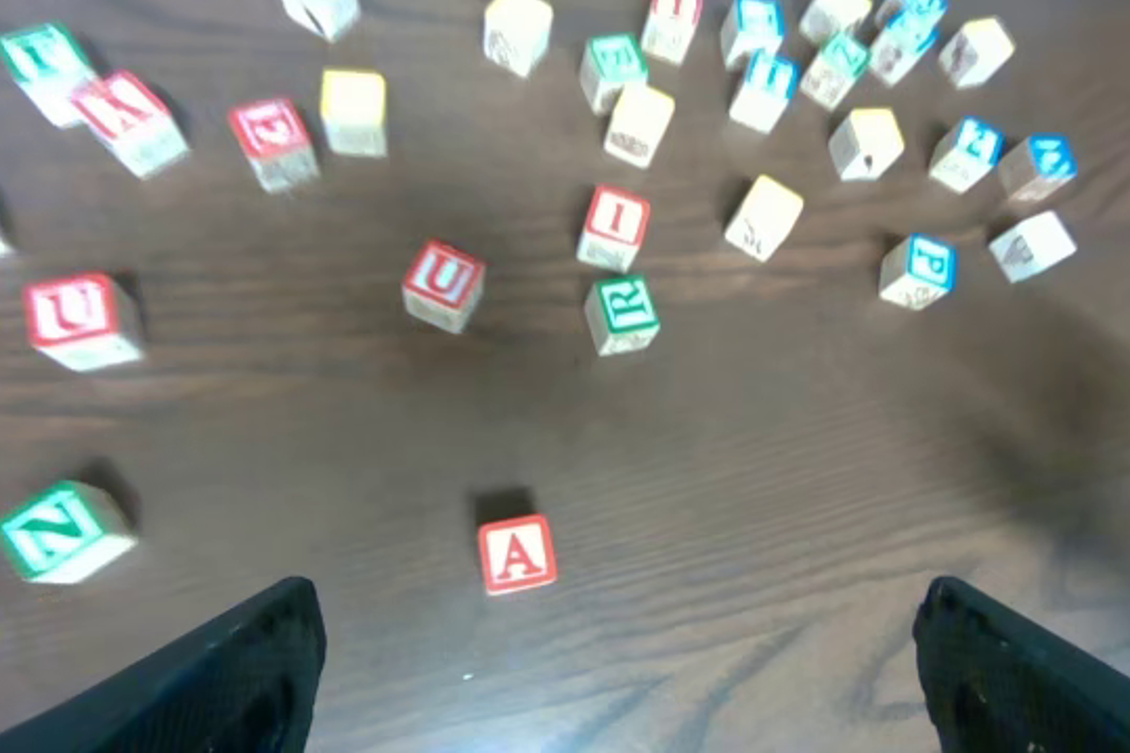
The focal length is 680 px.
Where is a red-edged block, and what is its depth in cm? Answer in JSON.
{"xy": [512, 540], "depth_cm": 30.1}
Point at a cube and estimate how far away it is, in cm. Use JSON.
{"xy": [84, 321], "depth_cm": 28.9}
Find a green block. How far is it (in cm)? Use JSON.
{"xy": [66, 533], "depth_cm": 26.3}
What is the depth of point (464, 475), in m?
0.334
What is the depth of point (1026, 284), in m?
0.454
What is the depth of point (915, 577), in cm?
36.9
